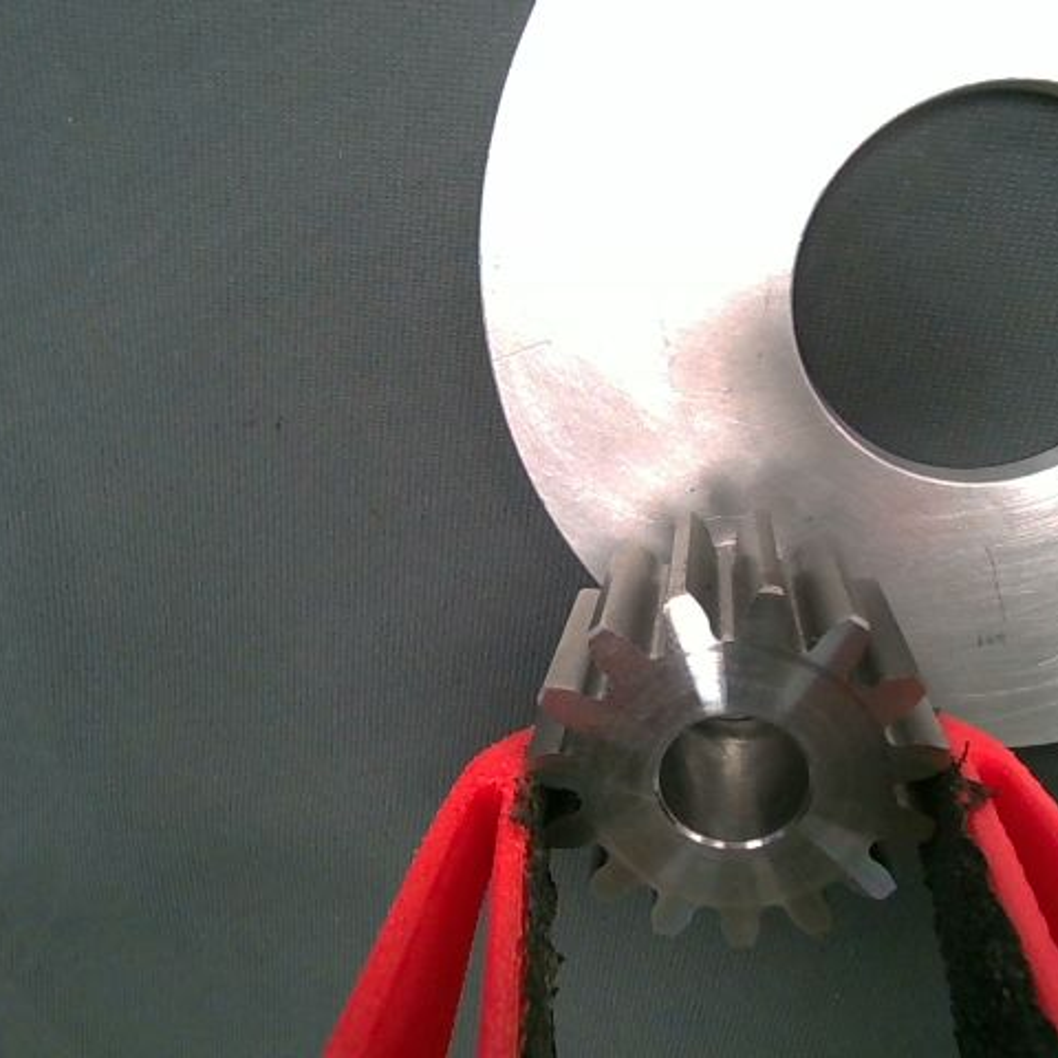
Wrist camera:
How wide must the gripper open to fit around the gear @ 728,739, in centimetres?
4.0 cm

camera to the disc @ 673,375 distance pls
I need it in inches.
4.6 in

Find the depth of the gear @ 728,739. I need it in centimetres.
8.8 cm

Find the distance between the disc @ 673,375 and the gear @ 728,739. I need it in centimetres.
5.2 cm

